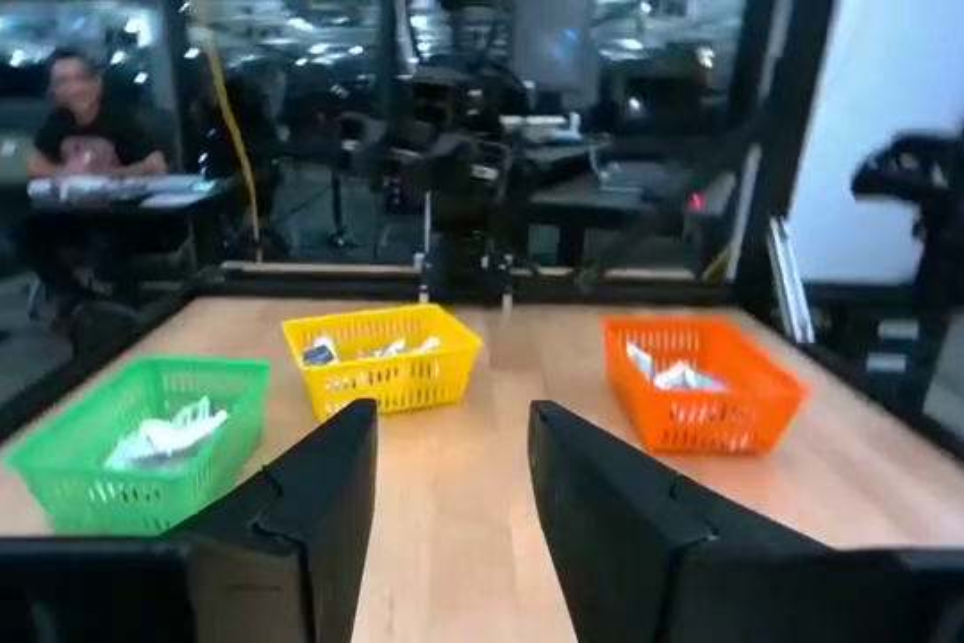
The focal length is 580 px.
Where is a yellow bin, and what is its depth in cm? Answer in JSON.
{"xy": [416, 381], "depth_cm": 47.6}
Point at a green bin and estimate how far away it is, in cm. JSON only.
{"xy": [99, 501], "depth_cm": 33.9}
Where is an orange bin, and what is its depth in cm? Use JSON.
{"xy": [732, 420], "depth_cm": 41.2}
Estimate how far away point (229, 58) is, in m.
2.46
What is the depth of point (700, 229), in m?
0.74
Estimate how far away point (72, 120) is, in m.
2.26
